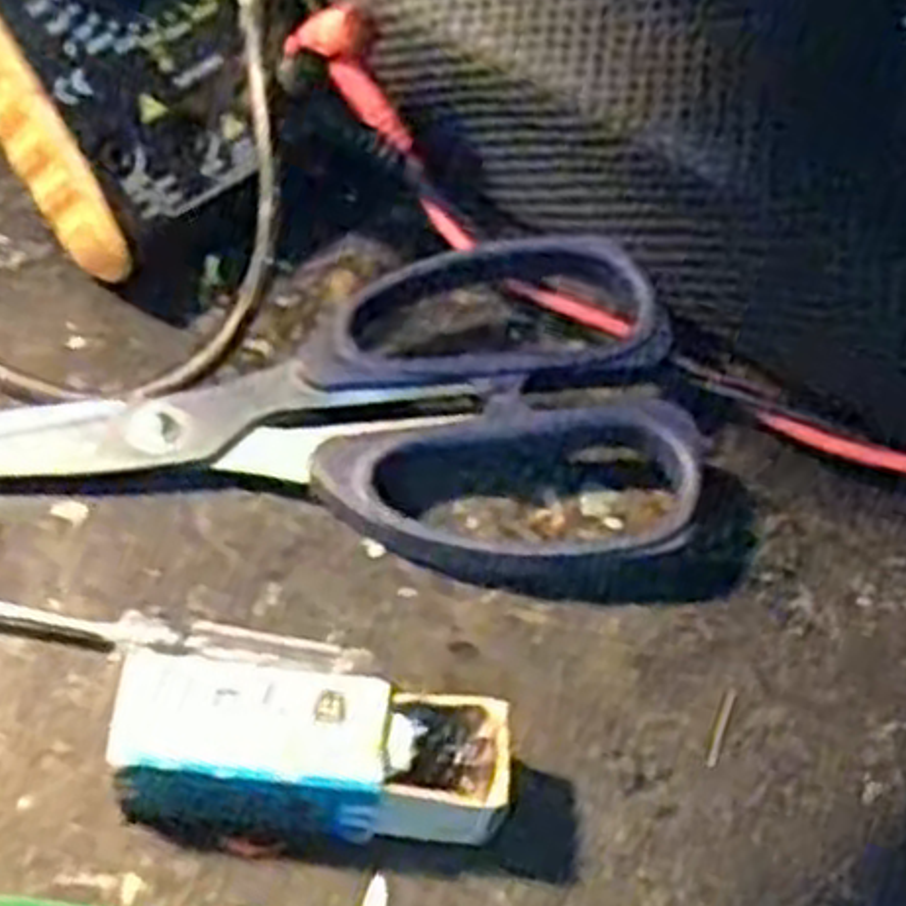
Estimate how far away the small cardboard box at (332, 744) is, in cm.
24.8
